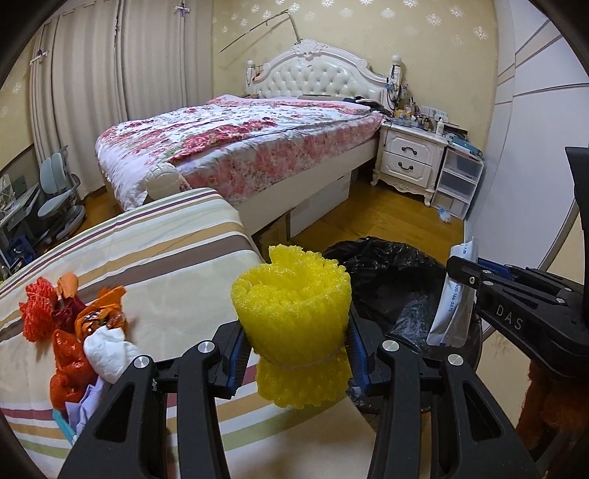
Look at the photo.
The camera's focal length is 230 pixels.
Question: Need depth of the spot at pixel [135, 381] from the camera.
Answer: About 0.051 metres.

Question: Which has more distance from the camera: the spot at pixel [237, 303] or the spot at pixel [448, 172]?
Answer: The spot at pixel [448, 172].

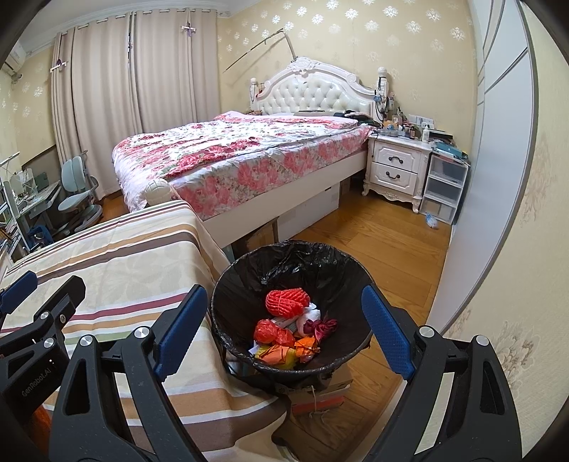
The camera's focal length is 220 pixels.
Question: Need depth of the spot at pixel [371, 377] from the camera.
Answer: About 0.632 metres.

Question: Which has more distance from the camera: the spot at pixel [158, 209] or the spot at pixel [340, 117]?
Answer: The spot at pixel [340, 117].

